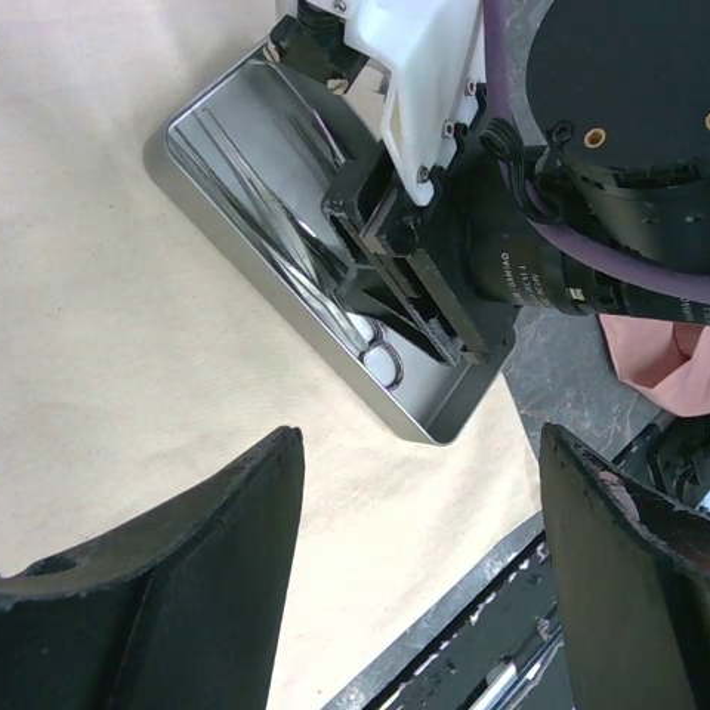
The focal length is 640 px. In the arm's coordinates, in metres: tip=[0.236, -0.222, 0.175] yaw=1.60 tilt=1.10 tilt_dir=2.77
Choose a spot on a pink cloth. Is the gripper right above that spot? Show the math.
Pink cloth: at (701, 369)
Spot straight below the gripper: (196, 424)
Error right in the picture ≈ 0.366 m
Error up in the picture ≈ 0.032 m
Picture right, in the arm's axes = (cos(yaw), sin(yaw)) = (cos(1.60), sin(1.60)) = (-0.029, 1.000)
Picture up, in the arm's axes = (-sin(yaw), cos(yaw)) = (-1.000, -0.029)
Move = error right * picture right + error up * picture up = 0.366 * (-0.029, 1.000) + 0.032 * (-1.000, -0.029) = (-0.043, 0.365) m
Goal = tip + move = (0.236, -0.222) + (-0.043, 0.365) = (0.193, 0.143) m
Length of the move = sqrt((-0.043)^2 + 0.365^2) = 0.368 m
Lined up (within 0.02 m)? 0.368 >= 0.02, so no
